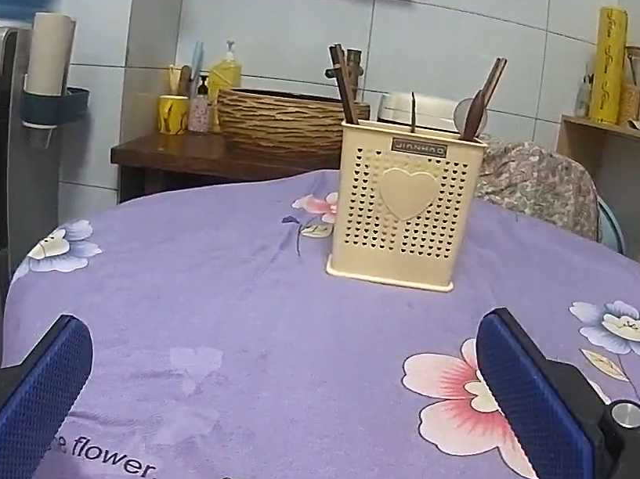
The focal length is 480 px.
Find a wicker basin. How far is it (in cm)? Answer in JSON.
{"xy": [258, 122], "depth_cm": 105.5}
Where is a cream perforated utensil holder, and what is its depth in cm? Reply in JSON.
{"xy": [406, 185], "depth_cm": 44.4}
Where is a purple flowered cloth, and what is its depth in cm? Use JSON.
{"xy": [284, 457], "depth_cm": 22.6}
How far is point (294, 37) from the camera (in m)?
1.415
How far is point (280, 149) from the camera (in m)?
1.067
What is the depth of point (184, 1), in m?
1.406
